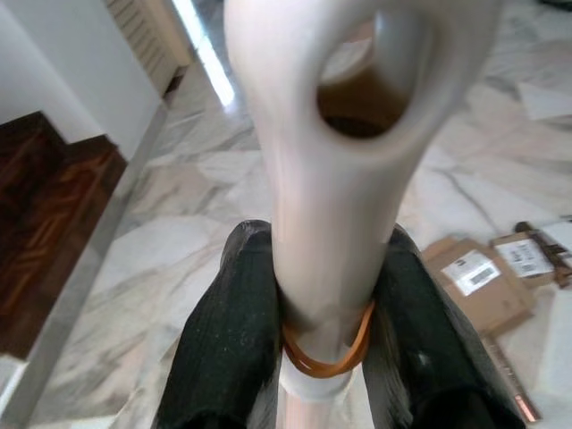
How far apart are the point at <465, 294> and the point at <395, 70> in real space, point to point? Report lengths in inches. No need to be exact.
about 34 inches
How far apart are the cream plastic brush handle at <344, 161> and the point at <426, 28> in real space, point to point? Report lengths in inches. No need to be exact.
about 1 inch
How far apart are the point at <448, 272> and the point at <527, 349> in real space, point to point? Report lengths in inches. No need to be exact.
about 8 inches
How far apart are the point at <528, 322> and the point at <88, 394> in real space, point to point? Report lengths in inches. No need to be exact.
about 43 inches
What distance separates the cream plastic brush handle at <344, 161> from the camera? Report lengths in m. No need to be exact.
about 0.07 meters
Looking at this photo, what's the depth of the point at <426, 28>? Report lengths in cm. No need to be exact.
about 6 centimeters
